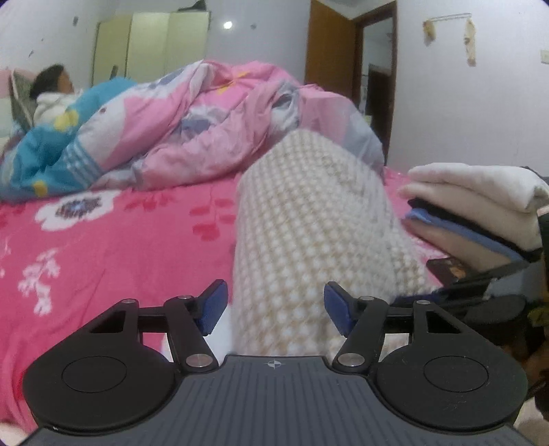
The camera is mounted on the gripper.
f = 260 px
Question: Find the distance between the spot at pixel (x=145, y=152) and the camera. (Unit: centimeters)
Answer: ~64.3 centimeters

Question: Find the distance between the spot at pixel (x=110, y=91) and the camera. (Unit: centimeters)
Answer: ~61.8 centimeters

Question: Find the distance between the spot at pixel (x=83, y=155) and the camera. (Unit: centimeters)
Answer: ~50.7 centimeters

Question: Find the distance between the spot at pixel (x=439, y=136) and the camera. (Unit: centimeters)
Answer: ~148.8 centimeters

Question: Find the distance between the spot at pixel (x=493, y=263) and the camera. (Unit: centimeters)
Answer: ~26.8 centimeters

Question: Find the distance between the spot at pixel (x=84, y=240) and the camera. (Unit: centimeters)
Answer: ~33.9 centimeters

